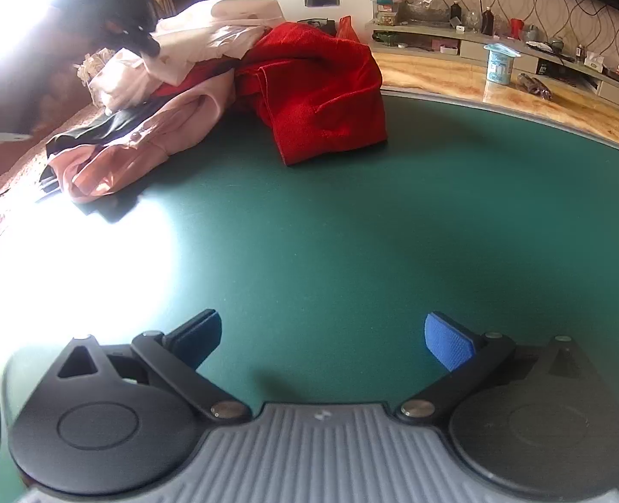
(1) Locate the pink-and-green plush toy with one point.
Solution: I can't spot any pink-and-green plush toy.
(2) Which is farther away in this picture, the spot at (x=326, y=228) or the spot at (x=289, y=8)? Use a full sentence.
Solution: Of the pair the spot at (x=326, y=228) and the spot at (x=289, y=8), the one farther out is the spot at (x=289, y=8).
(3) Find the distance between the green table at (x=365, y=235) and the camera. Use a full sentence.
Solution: The estimated depth of the green table at (x=365, y=235) from the camera is 207 mm.
